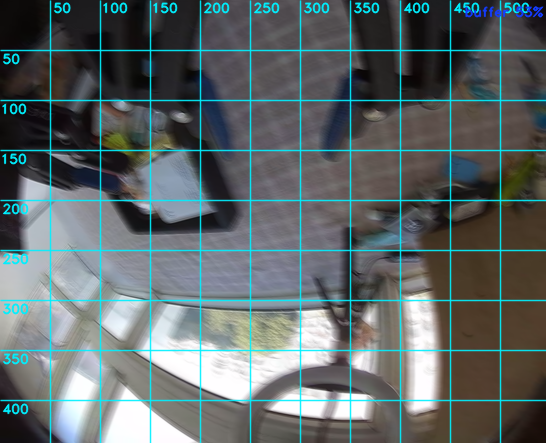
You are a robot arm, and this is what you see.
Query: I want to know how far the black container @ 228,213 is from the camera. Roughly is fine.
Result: 14 inches
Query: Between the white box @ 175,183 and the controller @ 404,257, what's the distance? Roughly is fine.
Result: 17 inches
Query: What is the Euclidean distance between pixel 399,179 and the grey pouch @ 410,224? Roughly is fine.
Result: 3 inches
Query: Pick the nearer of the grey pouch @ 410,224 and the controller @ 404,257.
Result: The grey pouch
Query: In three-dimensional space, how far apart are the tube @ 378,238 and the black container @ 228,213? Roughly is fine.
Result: 10 inches
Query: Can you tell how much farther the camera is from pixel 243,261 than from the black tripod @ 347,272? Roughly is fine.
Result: 6 inches
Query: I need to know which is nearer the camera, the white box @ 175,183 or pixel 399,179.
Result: Pixel 399,179
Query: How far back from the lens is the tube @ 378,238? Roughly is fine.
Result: 13 inches
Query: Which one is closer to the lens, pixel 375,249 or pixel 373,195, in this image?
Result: Pixel 373,195
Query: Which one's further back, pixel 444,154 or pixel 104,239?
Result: Pixel 104,239
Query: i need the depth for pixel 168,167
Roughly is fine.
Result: 12 inches
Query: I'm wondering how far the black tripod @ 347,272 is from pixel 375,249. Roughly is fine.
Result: 4 inches
